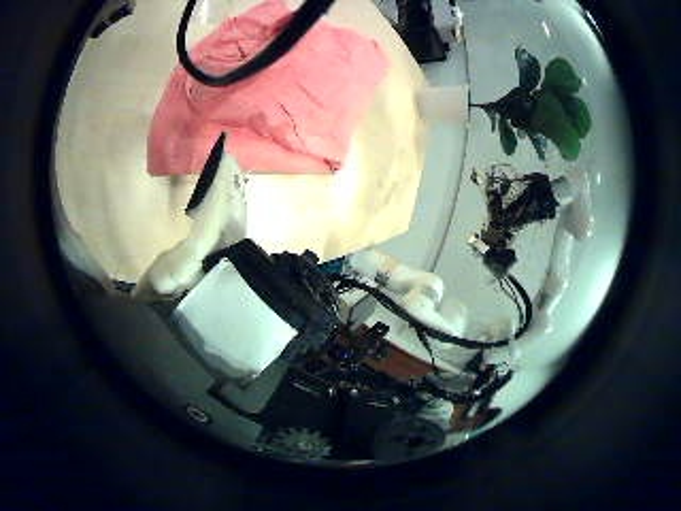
If you stretched a string from the spot at (203, 124) straight to the spot at (264, 241), how long would it be?
a) 104 millimetres b) 220 millimetres c) 49 millimetres
b
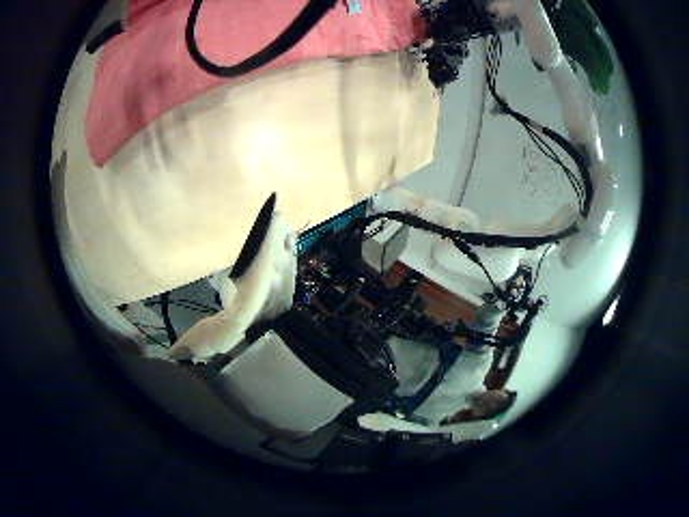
If you stretched a string from the spot at (336, 233) straight to the spot at (405, 106), how long would it be?
a) 776 millimetres b) 417 millimetres
b
